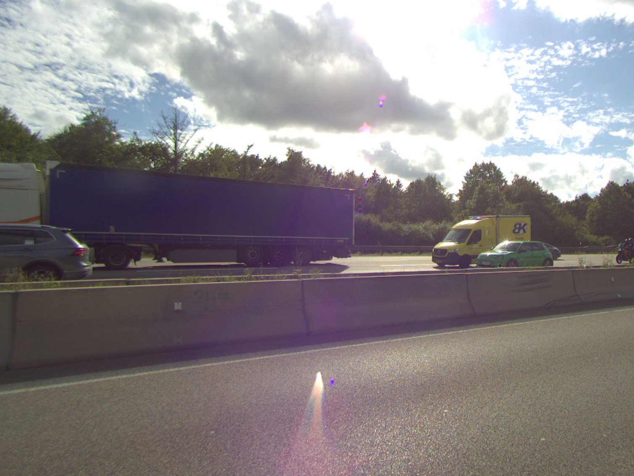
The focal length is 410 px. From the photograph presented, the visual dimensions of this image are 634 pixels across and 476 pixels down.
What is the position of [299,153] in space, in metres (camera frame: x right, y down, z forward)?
(-2.87, -13.40, 69.22)

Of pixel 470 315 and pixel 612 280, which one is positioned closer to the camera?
pixel 470 315

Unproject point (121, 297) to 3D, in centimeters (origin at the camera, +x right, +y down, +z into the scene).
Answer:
(-243, 71, 542)

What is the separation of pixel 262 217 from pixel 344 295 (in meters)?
14.1

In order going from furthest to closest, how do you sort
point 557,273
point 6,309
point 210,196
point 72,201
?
1. point 210,196
2. point 72,201
3. point 557,273
4. point 6,309

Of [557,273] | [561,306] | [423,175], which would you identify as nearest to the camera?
[561,306]

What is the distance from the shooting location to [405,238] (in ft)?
138

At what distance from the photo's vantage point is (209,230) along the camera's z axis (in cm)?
1927

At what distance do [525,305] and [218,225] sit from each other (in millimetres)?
14296

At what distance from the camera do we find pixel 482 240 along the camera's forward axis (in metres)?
22.1

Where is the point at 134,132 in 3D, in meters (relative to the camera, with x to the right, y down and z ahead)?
(-20.38, -11.38, 48.53)

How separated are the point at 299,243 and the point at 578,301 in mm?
14562

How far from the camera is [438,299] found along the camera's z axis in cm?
758

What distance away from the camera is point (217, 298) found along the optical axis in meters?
5.93

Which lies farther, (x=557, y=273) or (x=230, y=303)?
(x=557, y=273)

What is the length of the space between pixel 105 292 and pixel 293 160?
2526 inches

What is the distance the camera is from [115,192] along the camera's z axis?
57.8 ft

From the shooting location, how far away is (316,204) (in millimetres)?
21679

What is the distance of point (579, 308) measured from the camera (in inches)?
329

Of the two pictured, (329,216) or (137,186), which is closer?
(137,186)

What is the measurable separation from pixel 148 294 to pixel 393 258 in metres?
21.1

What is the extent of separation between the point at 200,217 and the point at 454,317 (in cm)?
1418

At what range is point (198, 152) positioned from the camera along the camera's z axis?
57.4 metres
